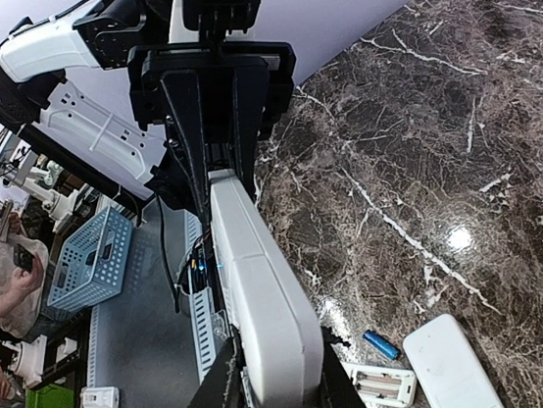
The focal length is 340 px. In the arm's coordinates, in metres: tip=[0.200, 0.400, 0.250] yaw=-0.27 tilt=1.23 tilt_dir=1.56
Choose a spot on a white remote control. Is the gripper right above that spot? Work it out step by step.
White remote control: at (453, 379)
Where the gripper would land: (277, 351)
Gap right in the image ≈ 0.020 m
Gap up in the image ≈ -0.005 m
Image right, in the arm's axes = (cos(yaw), sin(yaw)) = (cos(-0.27), sin(-0.27)) = (0.964, -0.267)
Image up, in the arm's axes = (-sin(yaw), cos(yaw)) = (0.267, 0.964)
Move = gap right × image right + gap up × image up = 0.020 × (0.964, -0.267) + (-0.005) × (0.267, 0.964) = (0.018, -0.010) m
Goal = tip + move = (0.200, 0.400) + (0.018, -0.010) = (0.218, 0.390) m
Length of the move = √(0.018² + (-0.010)²) = 0.021 m
Lined up (within 0.02 m)? 0.021 ≥ 0.02, so no
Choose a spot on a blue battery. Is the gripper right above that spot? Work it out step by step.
Blue battery: at (371, 337)
Where the gripper would land: (277, 351)
Gap right in the image ≈ -0.053 m (measured in the arm's xy plane; from this camera angle, the point appears right of the landing spot)
Gap up in the image ≈ 0.054 m
Image right, in the arm's axes = (cos(yaw), sin(yaw)) = (cos(-0.27), sin(-0.27)) = (0.964, -0.267)
Image up, in the arm's axes = (-sin(yaw), cos(yaw)) = (0.267, 0.964)
Move = gap right × image right + gap up × image up = -0.053 × (0.964, -0.267) + 0.054 × (0.267, 0.964) = (-0.037, 0.066) m
Goal = tip + move = (0.200, 0.400) + (-0.037, 0.066) = (0.163, 0.466) m
Length of the move = √((-0.037)² + 0.066²) = 0.076 m
Lined up (within 0.02 m)? 0.076 ≥ 0.02, so no
